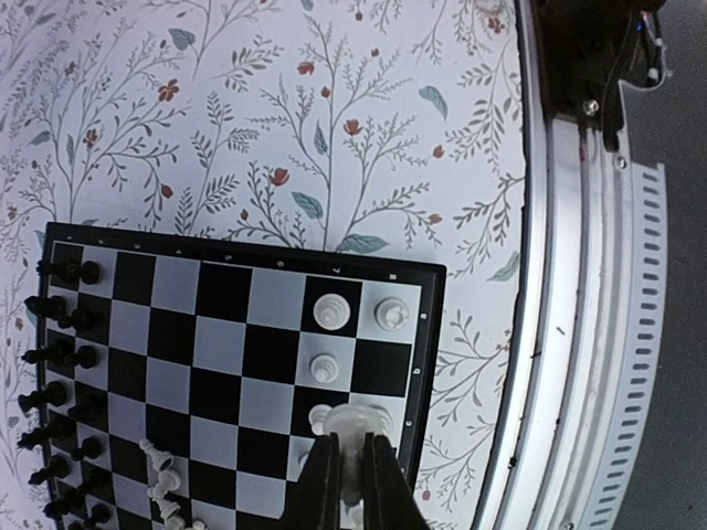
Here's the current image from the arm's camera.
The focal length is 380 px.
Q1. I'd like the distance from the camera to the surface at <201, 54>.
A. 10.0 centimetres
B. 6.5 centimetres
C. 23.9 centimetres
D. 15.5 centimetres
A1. C. 23.9 centimetres

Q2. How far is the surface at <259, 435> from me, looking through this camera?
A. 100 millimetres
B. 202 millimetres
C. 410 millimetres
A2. B. 202 millimetres

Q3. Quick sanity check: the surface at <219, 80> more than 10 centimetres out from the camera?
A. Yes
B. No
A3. A. Yes

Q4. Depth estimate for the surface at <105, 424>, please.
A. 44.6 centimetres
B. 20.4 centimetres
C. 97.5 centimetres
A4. B. 20.4 centimetres

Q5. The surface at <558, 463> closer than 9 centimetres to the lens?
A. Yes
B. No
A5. B. No

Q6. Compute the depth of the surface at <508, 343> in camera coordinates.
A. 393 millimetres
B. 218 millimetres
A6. B. 218 millimetres

